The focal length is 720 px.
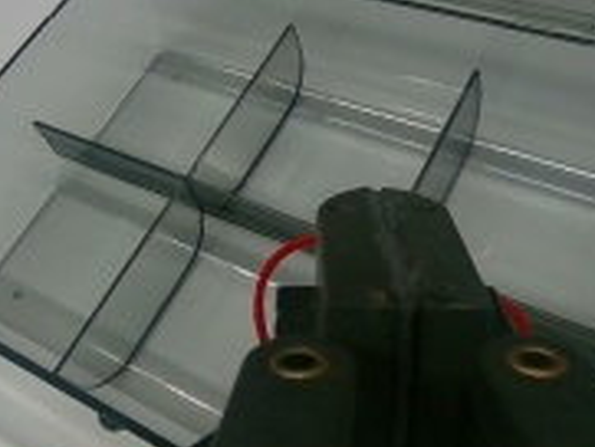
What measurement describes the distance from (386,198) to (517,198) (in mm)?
95

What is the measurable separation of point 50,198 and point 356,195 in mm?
149

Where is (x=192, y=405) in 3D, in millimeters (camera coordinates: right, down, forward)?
(-27, 47, 185)

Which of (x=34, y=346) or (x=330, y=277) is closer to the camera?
(x=330, y=277)

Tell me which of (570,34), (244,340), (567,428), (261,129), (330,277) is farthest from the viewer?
(261,129)

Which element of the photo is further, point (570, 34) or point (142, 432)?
point (570, 34)

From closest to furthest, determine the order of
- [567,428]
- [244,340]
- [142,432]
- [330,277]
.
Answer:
[567,428] < [330,277] < [142,432] < [244,340]

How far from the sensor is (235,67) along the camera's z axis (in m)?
0.24

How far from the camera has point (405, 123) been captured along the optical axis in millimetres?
213

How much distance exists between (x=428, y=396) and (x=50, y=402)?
148 millimetres

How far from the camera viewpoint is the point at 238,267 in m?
0.20

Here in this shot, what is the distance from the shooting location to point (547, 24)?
164 mm

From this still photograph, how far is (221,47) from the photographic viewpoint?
0.24 meters

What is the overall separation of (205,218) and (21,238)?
0.07 m

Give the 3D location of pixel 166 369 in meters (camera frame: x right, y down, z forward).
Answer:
(-0.035, 0.039, 0.192)

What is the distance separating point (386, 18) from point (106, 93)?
0.326 ft

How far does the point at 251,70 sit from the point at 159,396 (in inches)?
4.36

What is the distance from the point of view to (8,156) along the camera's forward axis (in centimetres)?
21.2

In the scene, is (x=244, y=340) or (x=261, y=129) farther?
(x=261, y=129)

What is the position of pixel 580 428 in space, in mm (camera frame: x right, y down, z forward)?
(24, 18, 61)

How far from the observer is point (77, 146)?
21.3 cm

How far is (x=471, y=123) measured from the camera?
195mm

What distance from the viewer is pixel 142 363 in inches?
7.67
